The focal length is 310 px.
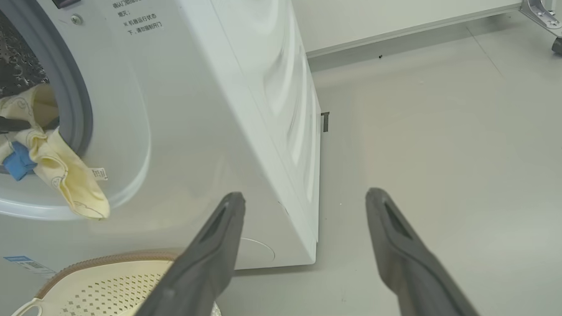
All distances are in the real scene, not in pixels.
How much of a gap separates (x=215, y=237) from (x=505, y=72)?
34.54 inches

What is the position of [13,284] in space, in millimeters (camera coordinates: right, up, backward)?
(-640, -303, -755)

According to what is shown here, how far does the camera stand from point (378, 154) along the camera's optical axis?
0.662 metres

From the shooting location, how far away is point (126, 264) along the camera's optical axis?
0.501m

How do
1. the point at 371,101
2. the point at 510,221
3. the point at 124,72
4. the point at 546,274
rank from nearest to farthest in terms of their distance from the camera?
the point at 124,72 → the point at 546,274 → the point at 510,221 → the point at 371,101

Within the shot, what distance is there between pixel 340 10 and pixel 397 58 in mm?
234

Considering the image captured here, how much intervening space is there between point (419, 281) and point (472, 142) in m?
0.644

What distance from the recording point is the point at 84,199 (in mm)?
409

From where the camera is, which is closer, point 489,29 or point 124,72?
point 124,72

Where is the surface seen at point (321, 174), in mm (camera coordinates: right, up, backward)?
(90, -37, -670)

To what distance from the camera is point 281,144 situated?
1.350 feet

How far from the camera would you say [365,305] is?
17.91 inches

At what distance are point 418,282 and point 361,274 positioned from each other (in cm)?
46.0

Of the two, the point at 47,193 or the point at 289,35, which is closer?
the point at 47,193

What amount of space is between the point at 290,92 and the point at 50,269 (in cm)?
58.1

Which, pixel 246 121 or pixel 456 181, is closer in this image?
pixel 246 121

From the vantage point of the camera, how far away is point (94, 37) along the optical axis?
0.275m

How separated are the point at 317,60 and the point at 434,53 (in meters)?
0.356

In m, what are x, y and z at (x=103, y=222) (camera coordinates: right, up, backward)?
(-0.255, -0.093, -0.459)

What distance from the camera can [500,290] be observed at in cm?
40.5

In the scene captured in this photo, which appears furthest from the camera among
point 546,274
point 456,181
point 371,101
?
point 371,101

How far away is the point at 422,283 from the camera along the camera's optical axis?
0.069 metres

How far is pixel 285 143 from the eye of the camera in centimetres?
43.6
